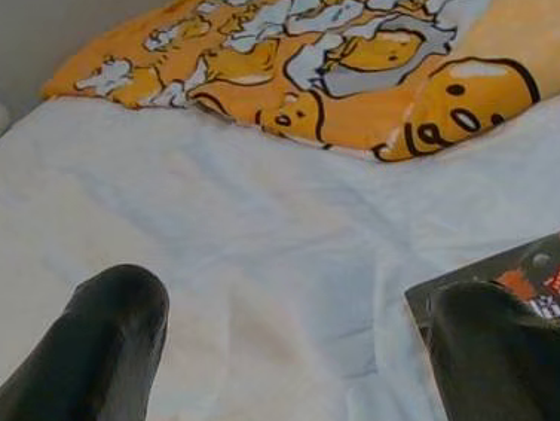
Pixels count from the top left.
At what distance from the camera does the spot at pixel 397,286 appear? approx. 357 millimetres
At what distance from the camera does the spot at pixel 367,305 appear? approx. 353 millimetres
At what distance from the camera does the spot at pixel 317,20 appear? approx. 797 millimetres
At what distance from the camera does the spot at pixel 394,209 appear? approx. 423 millimetres
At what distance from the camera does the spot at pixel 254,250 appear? approx. 447 millimetres
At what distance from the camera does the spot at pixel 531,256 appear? approx. 323 millimetres
